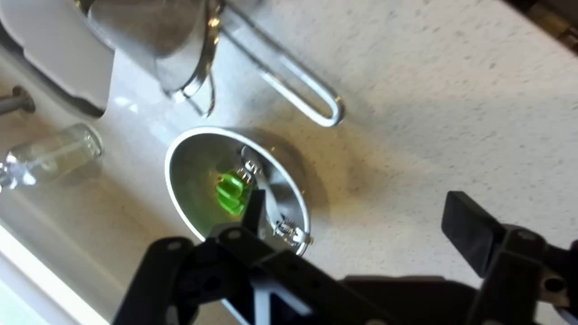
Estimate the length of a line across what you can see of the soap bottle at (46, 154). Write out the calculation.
Real size ≈ 6.7 cm
Endpoints: (41, 139), (55, 179)
Size in pixels = sqrt((55 - 41)^2 + (179 - 139)^2) = 42 px
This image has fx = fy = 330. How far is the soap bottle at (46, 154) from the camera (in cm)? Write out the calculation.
Distance = focal length * real size / size in pixels = 330 * 6.7 / 42 = 52.6 cm
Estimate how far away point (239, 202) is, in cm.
42.0
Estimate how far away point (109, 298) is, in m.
0.541
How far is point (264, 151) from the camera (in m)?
0.328
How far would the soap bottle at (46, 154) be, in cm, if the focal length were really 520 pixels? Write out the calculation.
Distance = focal length * real size / size in pixels = 520 * 6.7 / 42 = 83.0 cm
